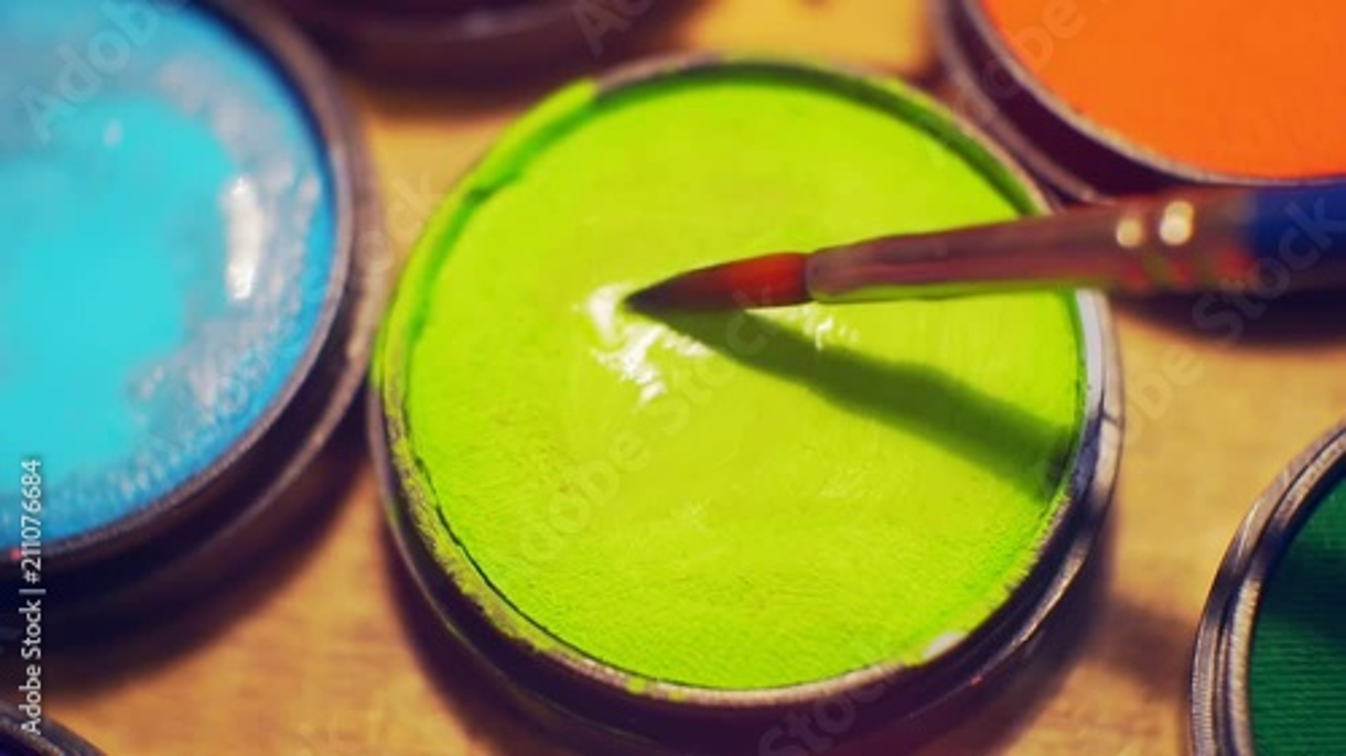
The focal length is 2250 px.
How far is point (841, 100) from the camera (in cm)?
18.6
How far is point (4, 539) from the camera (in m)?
0.17
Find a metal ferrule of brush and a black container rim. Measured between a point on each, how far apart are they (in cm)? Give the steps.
Metal ferrule of brush: pixel (1053, 251), depth ≈ 14.5 cm
Black container rim: pixel (771, 703), depth ≈ 15.7 cm
Offset in the image plane ≈ 3.6 cm
Depth offset = 15.7 − 14.5 = 1.2 cm
Total distance = √(offset in the image plane² + depth offset²) = √(3.6² + 1.2²) = 3.8 cm
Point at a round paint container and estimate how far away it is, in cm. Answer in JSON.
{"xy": [736, 426], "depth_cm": 17.2}
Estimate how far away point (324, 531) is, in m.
0.18
